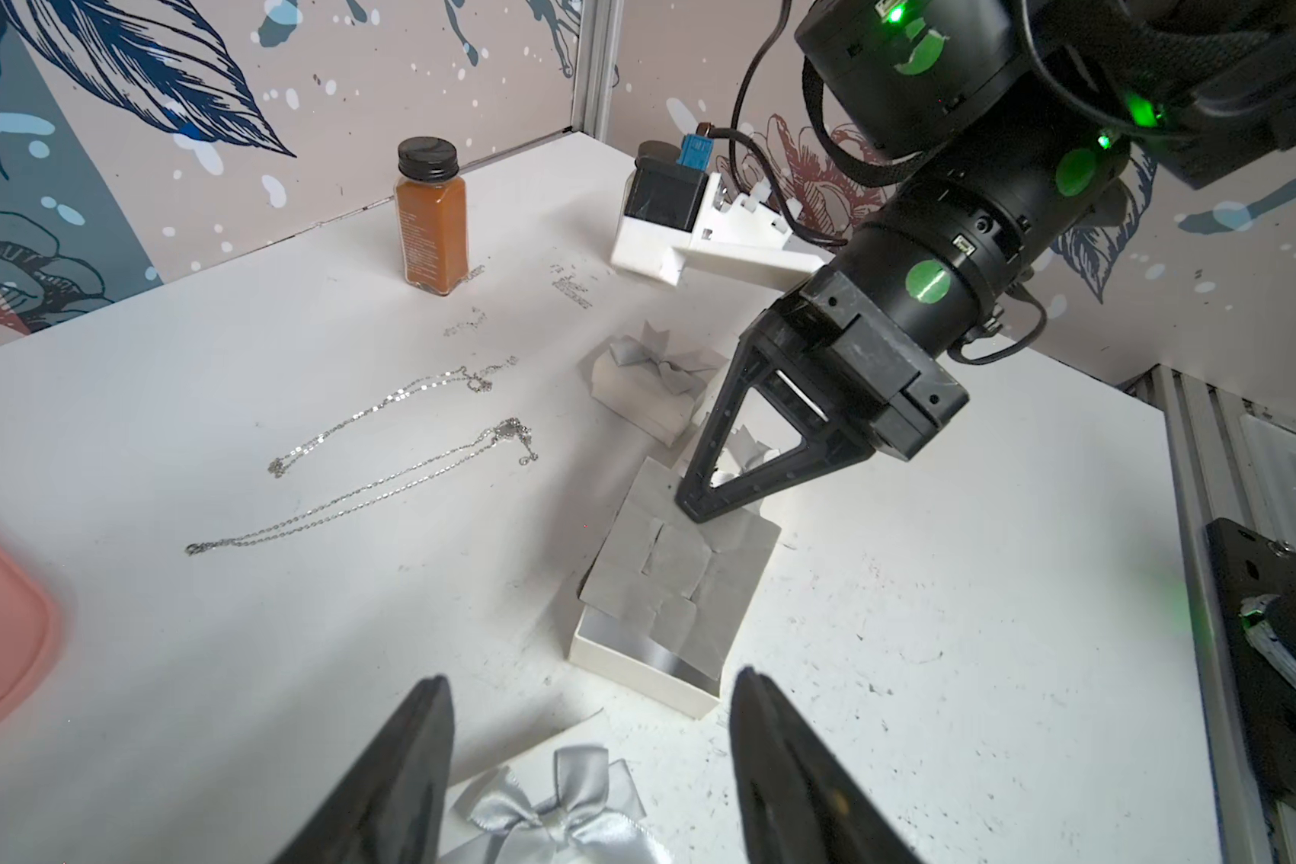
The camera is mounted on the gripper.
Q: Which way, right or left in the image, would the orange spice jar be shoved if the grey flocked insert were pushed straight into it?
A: Left
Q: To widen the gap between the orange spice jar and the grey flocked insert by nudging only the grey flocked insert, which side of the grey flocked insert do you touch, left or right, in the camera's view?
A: Left
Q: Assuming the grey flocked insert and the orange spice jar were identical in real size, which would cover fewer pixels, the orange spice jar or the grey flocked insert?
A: The orange spice jar
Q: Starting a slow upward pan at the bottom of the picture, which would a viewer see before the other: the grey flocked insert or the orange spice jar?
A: The grey flocked insert
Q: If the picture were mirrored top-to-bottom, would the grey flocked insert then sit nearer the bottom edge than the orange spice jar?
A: No
